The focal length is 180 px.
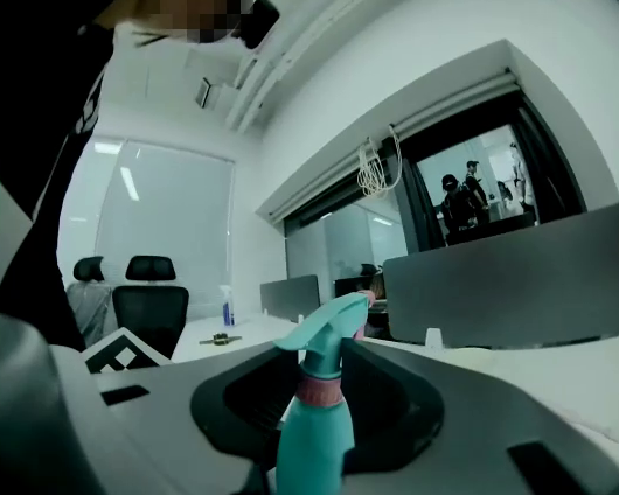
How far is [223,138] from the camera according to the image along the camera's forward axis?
175.5 cm

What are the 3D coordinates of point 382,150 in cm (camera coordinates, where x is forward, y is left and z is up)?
(94.2, -43.2, 59.2)

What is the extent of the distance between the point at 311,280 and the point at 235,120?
201.8cm

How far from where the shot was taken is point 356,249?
238.1cm

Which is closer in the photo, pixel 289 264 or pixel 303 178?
pixel 303 178

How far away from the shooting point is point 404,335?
0.415 m

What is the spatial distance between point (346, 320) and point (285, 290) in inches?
37.17

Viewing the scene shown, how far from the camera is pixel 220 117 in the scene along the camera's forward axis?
1.762m

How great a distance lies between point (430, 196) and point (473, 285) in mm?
954

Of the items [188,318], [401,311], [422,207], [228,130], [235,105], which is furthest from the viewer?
[228,130]

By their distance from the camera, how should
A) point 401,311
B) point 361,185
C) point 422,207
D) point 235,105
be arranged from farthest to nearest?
point 235,105, point 361,185, point 422,207, point 401,311

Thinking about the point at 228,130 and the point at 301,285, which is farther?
the point at 228,130

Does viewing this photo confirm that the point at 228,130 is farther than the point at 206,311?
Yes

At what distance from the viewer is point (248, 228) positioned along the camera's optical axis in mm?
1745

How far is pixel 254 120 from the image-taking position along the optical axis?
2021 millimetres

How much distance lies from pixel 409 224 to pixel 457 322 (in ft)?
1.890

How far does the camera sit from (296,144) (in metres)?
1.268

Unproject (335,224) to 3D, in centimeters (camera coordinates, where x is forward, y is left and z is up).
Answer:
(226.9, -34.0, 29.7)

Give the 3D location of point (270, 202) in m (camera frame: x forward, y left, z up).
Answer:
(1.621, 0.367, 0.421)

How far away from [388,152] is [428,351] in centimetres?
98.8

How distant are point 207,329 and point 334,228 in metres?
1.799

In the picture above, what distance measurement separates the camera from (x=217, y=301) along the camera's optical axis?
1449mm

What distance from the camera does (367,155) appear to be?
92.7 centimetres
